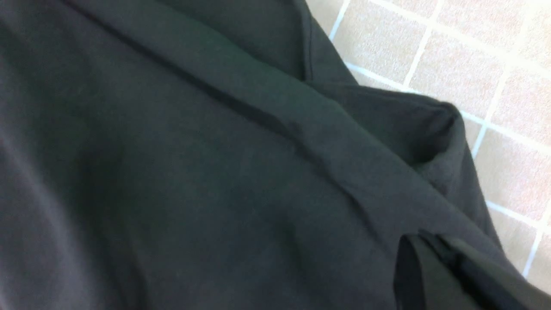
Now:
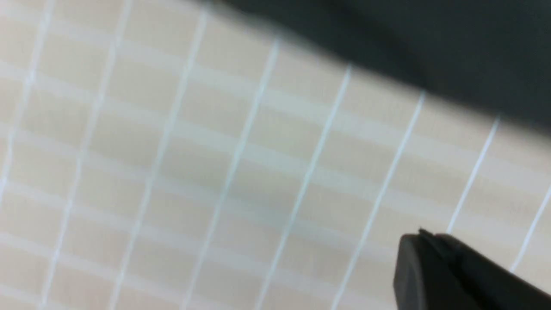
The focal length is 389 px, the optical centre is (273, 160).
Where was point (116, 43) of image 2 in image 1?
out of view
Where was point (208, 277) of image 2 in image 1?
out of view
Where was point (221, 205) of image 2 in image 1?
out of view
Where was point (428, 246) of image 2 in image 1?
on the gripper
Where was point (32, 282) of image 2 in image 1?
out of view
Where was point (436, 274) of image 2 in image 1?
on the gripper
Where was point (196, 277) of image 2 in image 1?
out of view
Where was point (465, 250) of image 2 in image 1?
on the gripper
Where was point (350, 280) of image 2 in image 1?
out of view
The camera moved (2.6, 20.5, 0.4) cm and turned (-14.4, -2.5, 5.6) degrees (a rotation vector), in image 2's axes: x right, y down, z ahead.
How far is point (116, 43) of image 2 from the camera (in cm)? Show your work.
Same point in image 1: out of view, so can't triangulate
Estimated depth: about 22.5 cm
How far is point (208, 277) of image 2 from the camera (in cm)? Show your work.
Same point in image 1: out of view, so can't triangulate
Estimated depth: about 25.5 cm
